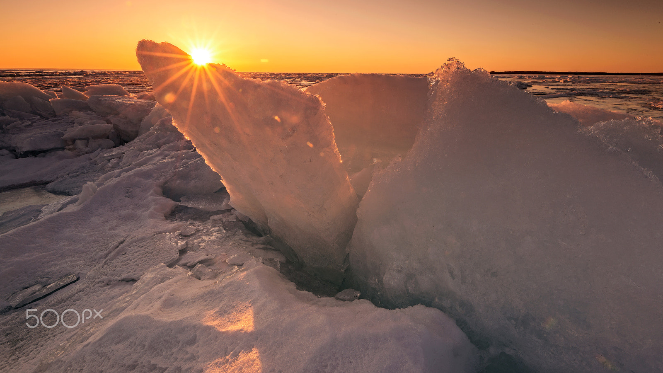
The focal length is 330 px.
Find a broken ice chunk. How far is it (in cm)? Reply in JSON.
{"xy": [262, 151], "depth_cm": 80.4}
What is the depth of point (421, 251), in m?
0.707
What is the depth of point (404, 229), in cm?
74.0
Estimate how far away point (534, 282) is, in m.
0.604
